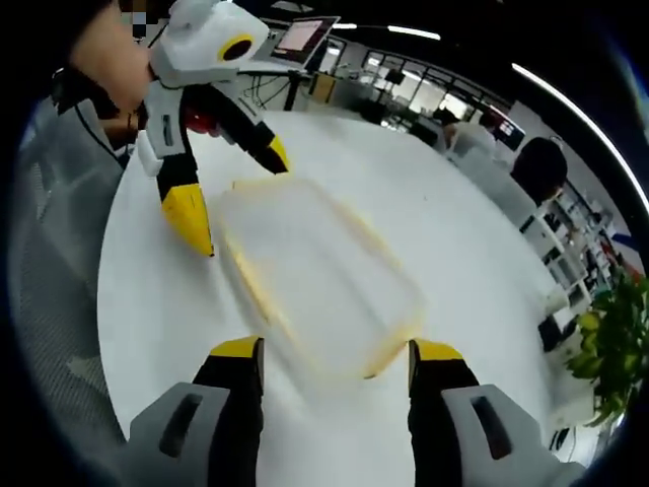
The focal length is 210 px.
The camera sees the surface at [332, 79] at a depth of 379.2 cm.
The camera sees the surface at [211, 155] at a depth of 30.8 cm.
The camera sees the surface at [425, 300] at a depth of 24.4 cm.
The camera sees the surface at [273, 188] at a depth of 29.4 cm.
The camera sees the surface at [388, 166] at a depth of 50.0 cm.
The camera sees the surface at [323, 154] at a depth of 42.4 cm.
